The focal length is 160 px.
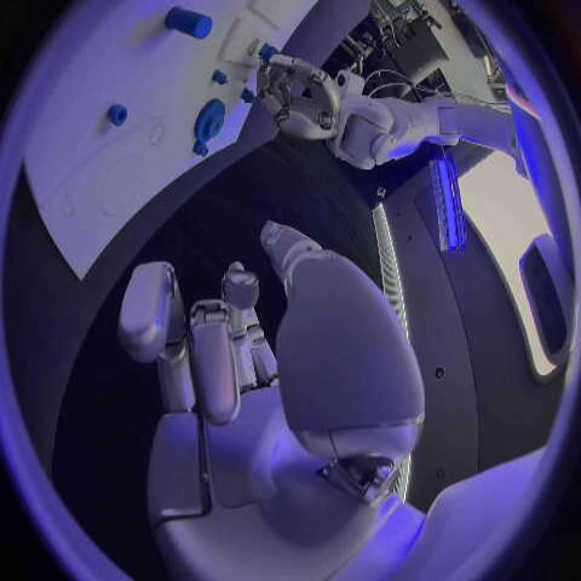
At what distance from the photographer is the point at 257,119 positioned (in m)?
0.356

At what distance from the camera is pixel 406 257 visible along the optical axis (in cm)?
161.7

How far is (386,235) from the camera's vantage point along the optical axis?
6.706ft

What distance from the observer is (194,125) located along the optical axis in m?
0.169

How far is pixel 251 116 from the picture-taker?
1.044 feet

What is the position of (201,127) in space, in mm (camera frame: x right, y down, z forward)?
(-123, -191, 175)

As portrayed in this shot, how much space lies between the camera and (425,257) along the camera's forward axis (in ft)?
4.560

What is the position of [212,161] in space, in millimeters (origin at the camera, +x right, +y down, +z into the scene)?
(-173, -244, 318)

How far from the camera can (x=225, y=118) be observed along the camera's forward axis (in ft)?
0.738

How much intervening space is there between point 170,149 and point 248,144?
1.205ft

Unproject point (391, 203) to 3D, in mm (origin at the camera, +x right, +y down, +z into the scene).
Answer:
(1791, -1170, 2280)

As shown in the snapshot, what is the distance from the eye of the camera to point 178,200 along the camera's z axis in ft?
0.928

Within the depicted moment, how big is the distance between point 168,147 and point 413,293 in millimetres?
1889

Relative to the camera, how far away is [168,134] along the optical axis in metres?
0.138
